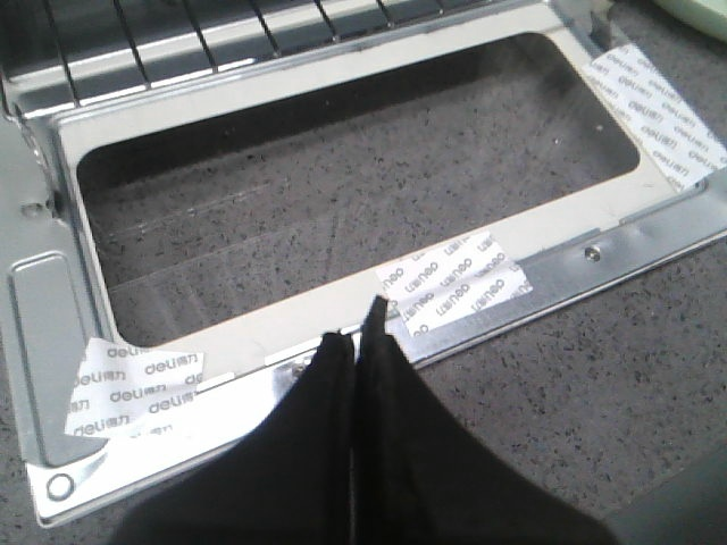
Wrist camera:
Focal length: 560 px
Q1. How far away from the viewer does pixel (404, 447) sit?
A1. 0.073m or so.

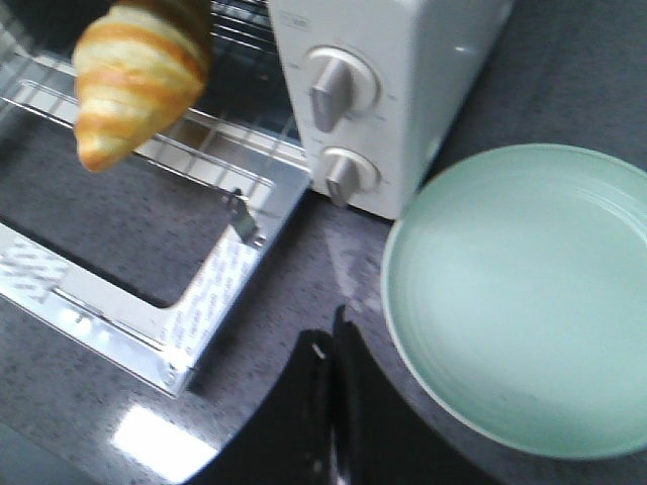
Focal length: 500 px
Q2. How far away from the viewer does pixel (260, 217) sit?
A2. 0.321m or so.

